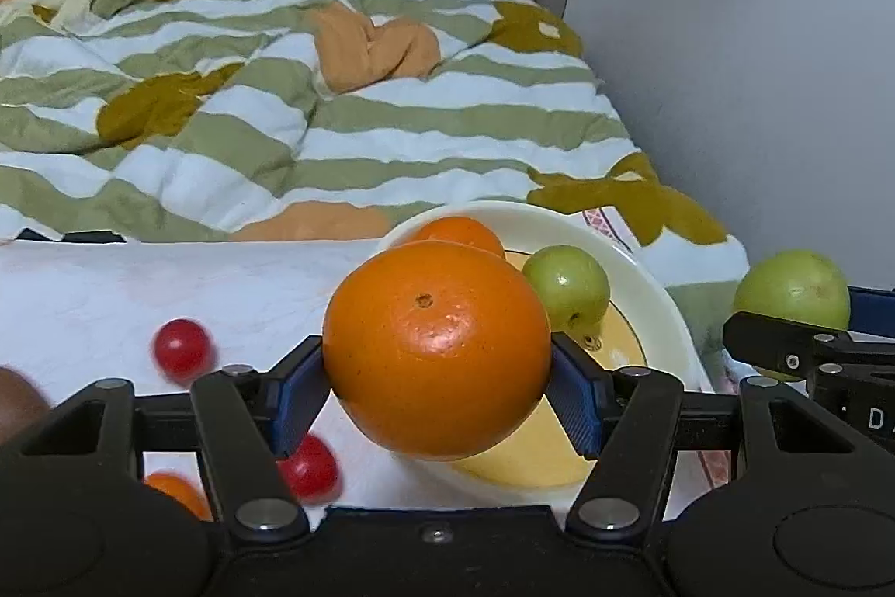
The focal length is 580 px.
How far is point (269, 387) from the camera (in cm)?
11.0
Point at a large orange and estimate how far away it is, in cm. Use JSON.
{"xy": [437, 338], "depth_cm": 12.2}
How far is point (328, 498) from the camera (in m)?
0.250
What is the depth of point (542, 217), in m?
0.374
